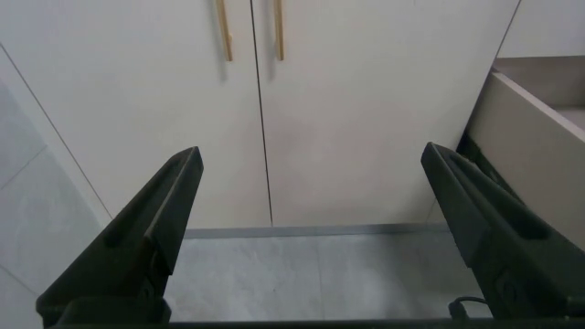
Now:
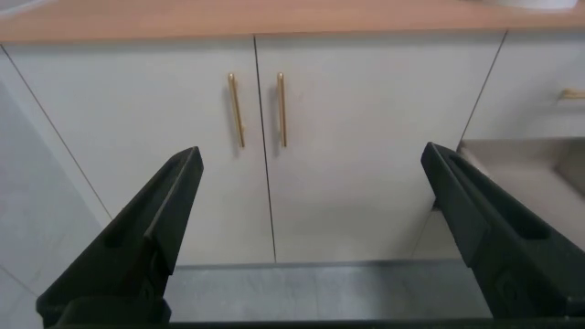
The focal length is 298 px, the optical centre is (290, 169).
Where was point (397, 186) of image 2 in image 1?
[414, 123]
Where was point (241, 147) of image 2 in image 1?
[229, 61]
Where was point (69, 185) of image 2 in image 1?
[25, 118]
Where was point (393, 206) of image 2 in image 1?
[409, 150]
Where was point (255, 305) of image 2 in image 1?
[249, 275]
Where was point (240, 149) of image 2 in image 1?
[228, 64]
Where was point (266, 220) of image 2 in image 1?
[261, 169]
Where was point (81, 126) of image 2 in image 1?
[32, 33]
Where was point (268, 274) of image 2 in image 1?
[264, 243]
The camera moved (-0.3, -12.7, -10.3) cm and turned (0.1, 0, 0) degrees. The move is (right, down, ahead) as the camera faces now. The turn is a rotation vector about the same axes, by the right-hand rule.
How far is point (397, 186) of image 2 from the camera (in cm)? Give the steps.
Same point in image 1: (414, 123)
Lens distortion: small
Without the rotation = (414, 123) rotated by (-0.1, 0, 0) degrees = (414, 124)
Disparity in y = 124 - 186 = -62 px
Pixels from centre = 124 - 169 = -45 px
Depth = (focal length * move down - pixels from centre * move ahead) / disparity = (298 * (-12.7) - (-45) * (-10.3)) / (-62) = (-3784.6 - 463.5) / (-62) = -4248.1 / (-62) = 68.5 cm
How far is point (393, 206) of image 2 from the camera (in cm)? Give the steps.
Same point in image 1: (409, 150)
Lens distortion: small
Without the rotation = (409, 150) rotated by (-0.1, 0, 0) degrees = (409, 151)
Disparity in y = 151 - 206 = -55 px
Pixels from centre = 151 - 169 = -18 px
Depth = (focal length * move down - pixels from centre * move ahead) / disparity = (298 * (-12.7) - (-18) * (-10.3)) / (-55) = (-3784.6 - 185.4) / (-55) = -3970 / (-55) = 72.2 cm
